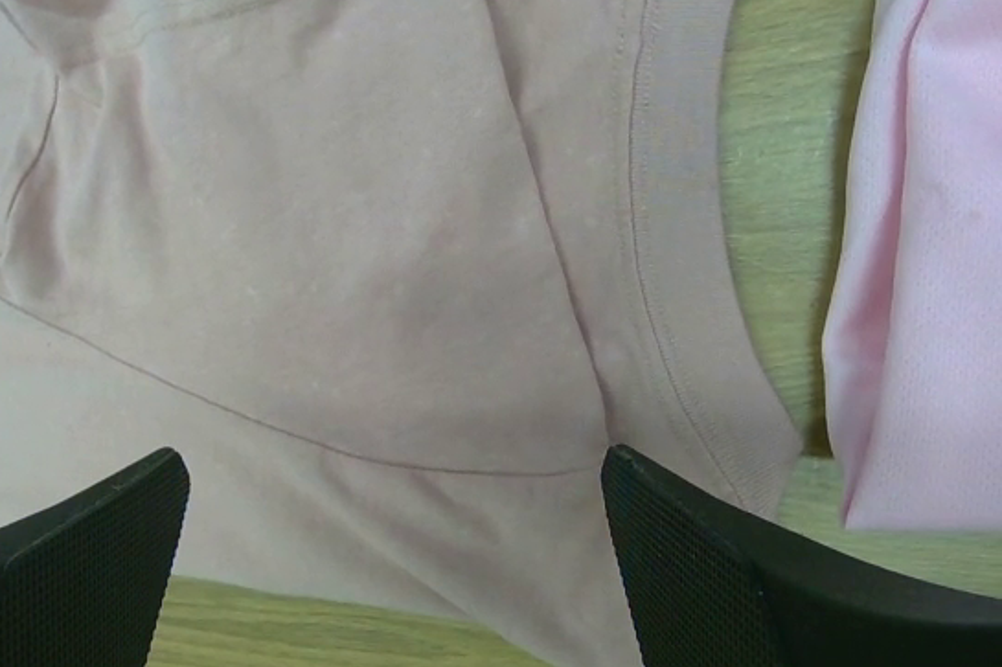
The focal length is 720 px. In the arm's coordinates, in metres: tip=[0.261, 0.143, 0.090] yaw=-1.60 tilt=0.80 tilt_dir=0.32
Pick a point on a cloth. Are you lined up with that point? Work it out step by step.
Cloth: at (910, 339)
Going straight down, the gripper lands at: (483, 403)
Offset right in the picture ≈ 0.102 m
Offset up in the picture ≈ 0.024 m
Picture right, in the arm's axes = (cos(yaw), sin(yaw)) = (cos(-1.60), sin(-1.60)) = (-0.029, -1.000)
Picture up, in the arm's axes = (-sin(yaw), cos(yaw)) = (1.000, -0.029)
Move = offset right × picture right + offset up × picture up = 0.102 × (-0.029, -1.000) + 0.024 × (1.000, -0.029) = (0.021, -0.103) m
Goal = tip + move = (0.261, 0.143) + (0.021, -0.103) = (0.282, 0.040) m
Distance to move = √(0.021² + (-0.103)²) = 0.105 m
Lined up (within 0.02 m)? 0.105 ≥ 0.02, so no
